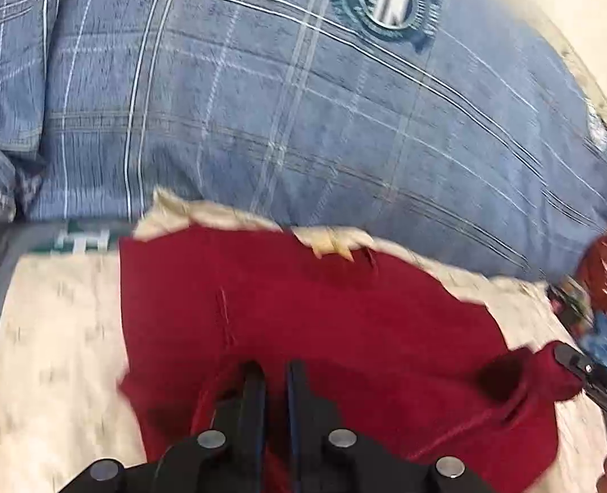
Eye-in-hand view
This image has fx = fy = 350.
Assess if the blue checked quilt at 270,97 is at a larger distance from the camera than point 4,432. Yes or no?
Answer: Yes
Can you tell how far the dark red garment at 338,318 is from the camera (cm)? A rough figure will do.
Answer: I'd say 30 centimeters.
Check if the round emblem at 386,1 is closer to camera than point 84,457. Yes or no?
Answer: No
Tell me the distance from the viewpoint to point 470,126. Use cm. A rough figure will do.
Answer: Around 43 centimeters.
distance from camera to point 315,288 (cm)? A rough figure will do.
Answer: 31 centimeters.
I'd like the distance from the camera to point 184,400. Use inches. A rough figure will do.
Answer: It's roughly 7 inches from the lens.
